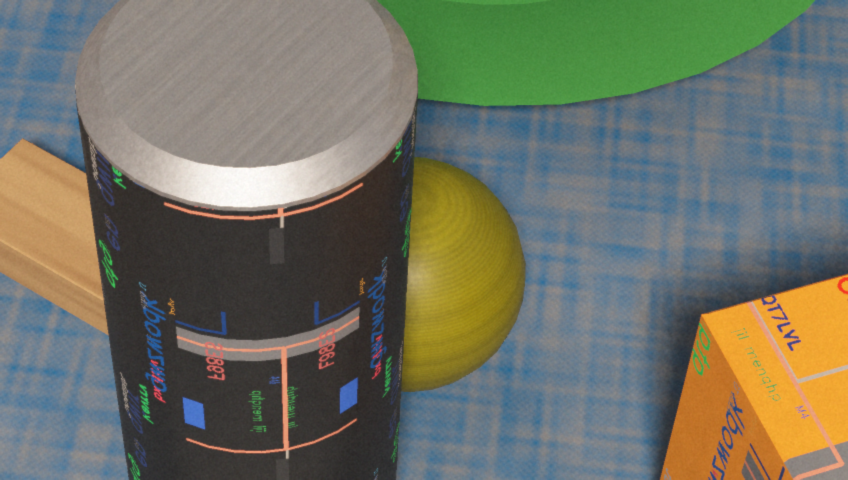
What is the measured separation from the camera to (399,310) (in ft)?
1.119

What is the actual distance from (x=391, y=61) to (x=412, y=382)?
0.116 metres

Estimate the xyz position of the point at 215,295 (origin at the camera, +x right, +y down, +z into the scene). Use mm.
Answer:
(-32, 9, 308)

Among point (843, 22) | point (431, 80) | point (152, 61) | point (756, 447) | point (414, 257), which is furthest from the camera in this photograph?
point (843, 22)

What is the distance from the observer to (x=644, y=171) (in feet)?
1.549

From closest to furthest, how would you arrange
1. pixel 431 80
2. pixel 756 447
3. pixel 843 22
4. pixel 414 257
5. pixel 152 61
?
pixel 152 61 → pixel 756 447 → pixel 414 257 → pixel 431 80 → pixel 843 22

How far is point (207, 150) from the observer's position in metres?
0.293

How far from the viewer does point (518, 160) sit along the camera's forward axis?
0.473 meters

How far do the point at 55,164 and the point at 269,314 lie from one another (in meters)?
0.151

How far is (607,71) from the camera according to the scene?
474 mm

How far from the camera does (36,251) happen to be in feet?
1.420

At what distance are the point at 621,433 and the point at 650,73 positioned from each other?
0.095 metres

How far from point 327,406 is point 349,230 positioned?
0.045 metres

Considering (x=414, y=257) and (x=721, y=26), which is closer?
(x=414, y=257)

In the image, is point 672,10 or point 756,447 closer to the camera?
point 756,447

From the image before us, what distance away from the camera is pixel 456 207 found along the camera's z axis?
15.76 inches

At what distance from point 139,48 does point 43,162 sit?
15.0 centimetres

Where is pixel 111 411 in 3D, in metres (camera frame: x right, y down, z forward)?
(-0.067, 0.037, 0.423)

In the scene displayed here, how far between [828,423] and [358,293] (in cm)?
8.7

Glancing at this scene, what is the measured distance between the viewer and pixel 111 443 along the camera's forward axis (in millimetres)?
418

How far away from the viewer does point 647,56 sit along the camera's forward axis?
18.82 inches

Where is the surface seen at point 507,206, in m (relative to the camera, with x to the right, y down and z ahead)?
(0.020, -0.008, 0.464)

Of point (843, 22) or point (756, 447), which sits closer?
point (756, 447)
